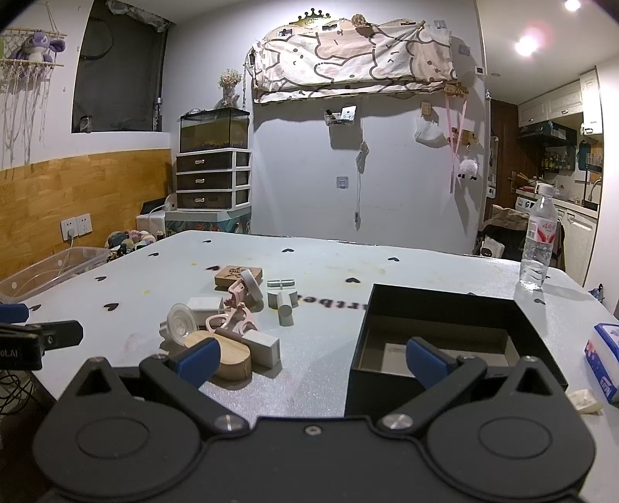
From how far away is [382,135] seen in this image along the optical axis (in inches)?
46.07

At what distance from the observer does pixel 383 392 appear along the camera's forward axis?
0.655 ft

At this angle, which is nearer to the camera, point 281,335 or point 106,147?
point 281,335

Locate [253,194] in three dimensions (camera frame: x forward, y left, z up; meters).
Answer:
(1.429, 0.317, 0.380)

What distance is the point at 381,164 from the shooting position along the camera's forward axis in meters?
1.219

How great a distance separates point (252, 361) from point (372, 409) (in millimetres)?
154

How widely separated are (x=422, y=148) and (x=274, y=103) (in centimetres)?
73.4

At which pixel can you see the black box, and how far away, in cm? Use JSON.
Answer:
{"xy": [440, 332], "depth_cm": 34.7}

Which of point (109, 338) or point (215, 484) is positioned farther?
point (109, 338)

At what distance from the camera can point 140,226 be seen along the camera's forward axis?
1281 mm

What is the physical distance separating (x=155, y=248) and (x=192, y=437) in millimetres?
795

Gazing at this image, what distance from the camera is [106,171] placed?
41.21 inches

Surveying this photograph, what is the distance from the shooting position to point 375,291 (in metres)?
0.353

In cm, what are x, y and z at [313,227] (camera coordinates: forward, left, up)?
(140.0, 1.0, 19.9)

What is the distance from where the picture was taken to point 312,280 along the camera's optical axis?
54.1 centimetres

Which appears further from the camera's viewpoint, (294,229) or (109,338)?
(294,229)

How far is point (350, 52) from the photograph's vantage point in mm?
1039

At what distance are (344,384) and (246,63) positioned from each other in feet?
5.033
